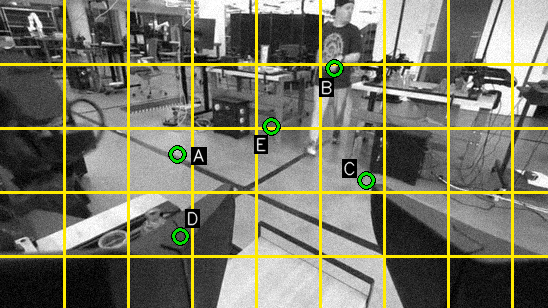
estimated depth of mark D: 7 cm
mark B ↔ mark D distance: 296 cm
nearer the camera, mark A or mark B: mark B
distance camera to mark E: 425 cm
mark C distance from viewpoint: 275 cm
